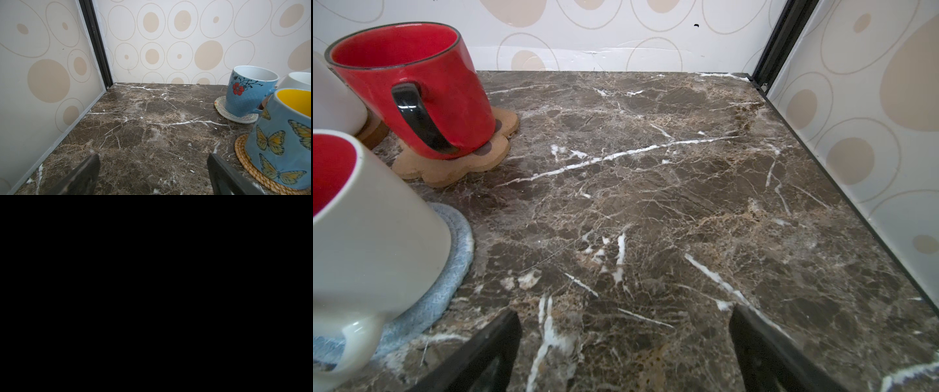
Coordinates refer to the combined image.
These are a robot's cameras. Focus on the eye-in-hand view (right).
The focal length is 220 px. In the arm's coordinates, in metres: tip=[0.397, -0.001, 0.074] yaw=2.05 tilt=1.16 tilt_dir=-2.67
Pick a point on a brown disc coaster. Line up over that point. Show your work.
Brown disc coaster: pixel (375, 134)
Where the gripper would land: (620, 343)
Gap right in the picture ~ -0.266 m
Gap up in the picture ~ 0.178 m
Picture right, in the arm's axes = (cos(yaw), sin(yaw)) = (cos(2.05), sin(2.05)) = (-0.461, 0.887)
Picture up, in the arm's axes = (-sin(yaw), cos(yaw)) = (-0.887, -0.461)
Move = gap right * picture right + gap up * picture up = -0.266 * (-0.461, 0.887) + 0.178 * (-0.887, -0.461) = (-0.035, -0.318) m
New position = tip + move = (0.397, -0.001) + (-0.035, -0.318) = (0.362, -0.319) m
Length of the move = sqrt((-0.035)**2 + (-0.318)**2) = 0.320 m
Lined up to begin with (within 0.02 m)? 0.320 >= 0.02, so no
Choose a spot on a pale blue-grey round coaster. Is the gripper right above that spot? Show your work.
Pale blue-grey round coaster: pixel (449, 282)
Where the gripper would land: (620, 343)
Gap right in the picture ~ -0.123 m
Gap up in the picture ~ 0.034 m
Picture right, in the arm's axes = (cos(yaw), sin(yaw)) = (cos(2.05), sin(2.05)) = (-0.461, 0.887)
Picture up, in the arm's axes = (-sin(yaw), cos(yaw)) = (-0.887, -0.461)
Move = gap right * picture right + gap up * picture up = -0.123 * (-0.461, 0.887) + 0.034 * (-0.887, -0.461) = (0.027, -0.125) m
New position = tip + move = (0.397, -0.001) + (0.027, -0.125) = (0.424, -0.126) m
Length of the move = sqrt(0.027**2 + (-0.125)**2) = 0.128 m
Lined up (within 0.02 m)? 0.128 >= 0.02, so no
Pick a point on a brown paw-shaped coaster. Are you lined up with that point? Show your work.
Brown paw-shaped coaster: pixel (455, 166)
Where the gripper would land: (620, 343)
Gap right in the picture ~ -0.165 m
Gap up in the picture ~ 0.138 m
Picture right, in the arm's axes = (cos(yaw), sin(yaw)) = (cos(2.05), sin(2.05)) = (-0.461, 0.887)
Picture up, in the arm's axes = (-sin(yaw), cos(yaw)) = (-0.887, -0.461)
Move = gap right * picture right + gap up * picture up = -0.165 * (-0.461, 0.887) + 0.138 * (-0.887, -0.461) = (-0.046, -0.210) m
New position = tip + move = (0.397, -0.001) + (-0.046, -0.210) = (0.351, -0.211) m
Length of the move = sqrt((-0.046)**2 + (-0.210)**2) = 0.215 m
Lined up (within 0.02 m)? 0.215 >= 0.02, so no
